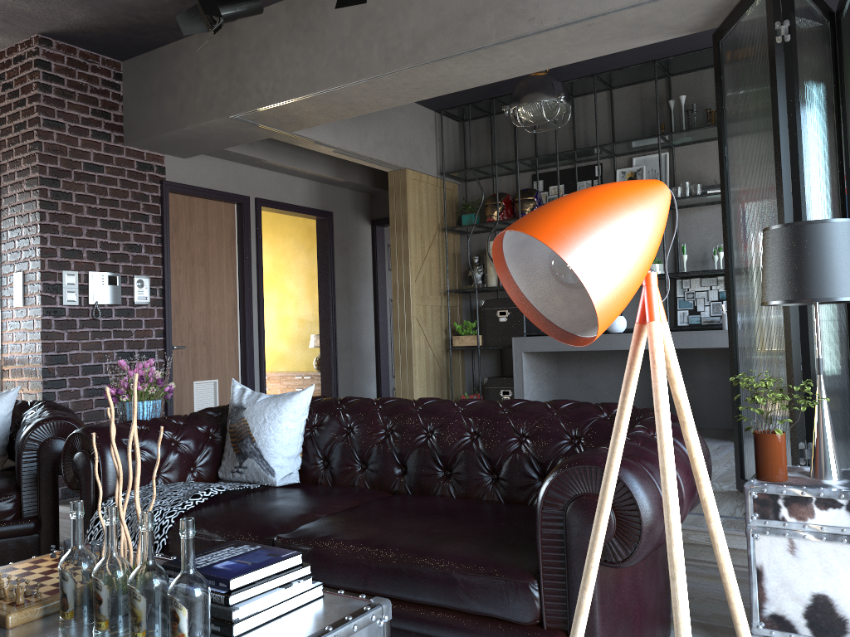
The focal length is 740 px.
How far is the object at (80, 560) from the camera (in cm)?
176.3
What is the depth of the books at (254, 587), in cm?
183.3
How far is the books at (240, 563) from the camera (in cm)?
183.4
